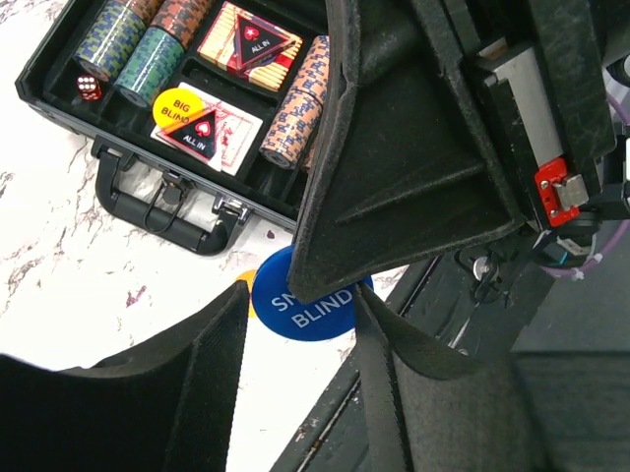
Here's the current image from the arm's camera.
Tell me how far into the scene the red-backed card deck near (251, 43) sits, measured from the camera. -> 0.387 meters
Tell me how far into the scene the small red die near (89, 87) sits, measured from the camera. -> 0.370 meters
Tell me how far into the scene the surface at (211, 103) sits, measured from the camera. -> 0.384 meters
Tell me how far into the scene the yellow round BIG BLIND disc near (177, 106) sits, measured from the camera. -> 0.376 meters
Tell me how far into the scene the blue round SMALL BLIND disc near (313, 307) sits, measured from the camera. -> 0.150 meters
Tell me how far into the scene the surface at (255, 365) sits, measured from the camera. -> 0.387 meters
